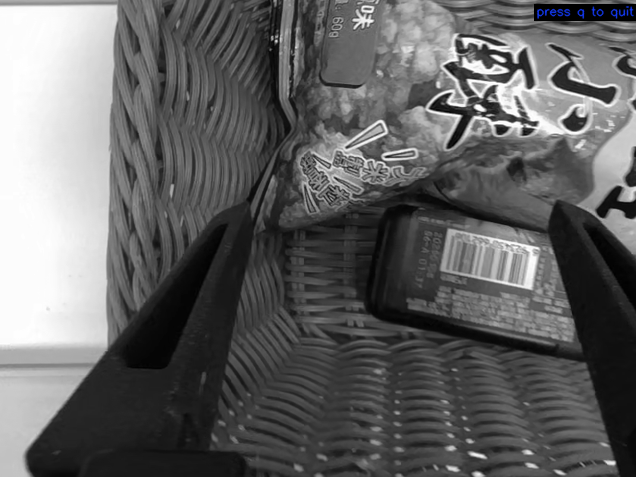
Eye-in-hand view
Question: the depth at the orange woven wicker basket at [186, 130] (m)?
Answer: I'd estimate 0.162 m.

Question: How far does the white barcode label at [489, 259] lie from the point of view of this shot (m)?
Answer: Approximately 0.190 m.

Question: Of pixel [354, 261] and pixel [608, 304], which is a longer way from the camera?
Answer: Pixel [354, 261], it's more distant.

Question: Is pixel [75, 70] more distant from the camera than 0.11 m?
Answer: Yes

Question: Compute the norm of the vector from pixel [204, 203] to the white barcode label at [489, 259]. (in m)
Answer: Approximately 0.109 m.

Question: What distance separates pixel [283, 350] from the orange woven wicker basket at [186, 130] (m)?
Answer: Close to 0.092 m.

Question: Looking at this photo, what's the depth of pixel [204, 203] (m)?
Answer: Close to 0.170 m.

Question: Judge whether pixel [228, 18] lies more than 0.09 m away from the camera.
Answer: Yes

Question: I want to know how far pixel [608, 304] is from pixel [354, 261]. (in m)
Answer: They're about 0.133 m apart.

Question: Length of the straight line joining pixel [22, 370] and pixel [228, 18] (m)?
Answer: It comes to 0.177 m.

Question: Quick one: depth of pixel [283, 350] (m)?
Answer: Somewhere near 0.198 m.

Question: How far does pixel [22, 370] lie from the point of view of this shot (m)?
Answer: Looks like 0.229 m.

